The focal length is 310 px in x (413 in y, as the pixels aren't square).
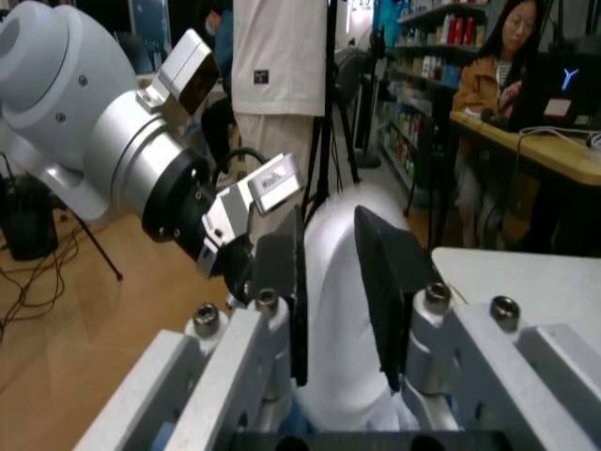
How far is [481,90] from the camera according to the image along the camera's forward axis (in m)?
1.73

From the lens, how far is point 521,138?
1242mm

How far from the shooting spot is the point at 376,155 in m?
3.74

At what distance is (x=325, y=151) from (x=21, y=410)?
4.458ft

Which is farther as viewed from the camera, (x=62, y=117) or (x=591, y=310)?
(x=591, y=310)

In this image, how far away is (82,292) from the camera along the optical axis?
5.494ft

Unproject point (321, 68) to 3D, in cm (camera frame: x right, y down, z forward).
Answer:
(6.8, -34.1, 86.4)

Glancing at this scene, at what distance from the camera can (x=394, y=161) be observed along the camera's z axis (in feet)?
11.23

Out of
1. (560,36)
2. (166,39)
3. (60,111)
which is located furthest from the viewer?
(166,39)

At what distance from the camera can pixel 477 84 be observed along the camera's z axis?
68.55 inches

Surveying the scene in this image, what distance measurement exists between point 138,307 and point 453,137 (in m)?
1.88

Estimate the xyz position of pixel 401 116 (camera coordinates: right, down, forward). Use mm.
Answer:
(1166, -937, 3410)

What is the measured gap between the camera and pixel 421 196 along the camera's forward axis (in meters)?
2.49

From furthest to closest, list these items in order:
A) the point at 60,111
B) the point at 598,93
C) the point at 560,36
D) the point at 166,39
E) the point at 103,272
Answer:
the point at 166,39
the point at 560,36
the point at 103,272
the point at 598,93
the point at 60,111

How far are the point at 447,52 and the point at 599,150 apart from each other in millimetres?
1926

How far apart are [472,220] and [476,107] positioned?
0.49 meters

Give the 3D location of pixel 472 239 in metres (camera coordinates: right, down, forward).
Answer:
(1.089, 0.050, 1.881)

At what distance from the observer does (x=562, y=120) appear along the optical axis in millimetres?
1315

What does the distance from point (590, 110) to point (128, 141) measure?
1.78 m

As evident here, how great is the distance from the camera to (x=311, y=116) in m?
0.93

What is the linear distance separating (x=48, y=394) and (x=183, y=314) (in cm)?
57.0

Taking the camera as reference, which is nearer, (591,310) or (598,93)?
(591,310)

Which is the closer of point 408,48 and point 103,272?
point 103,272
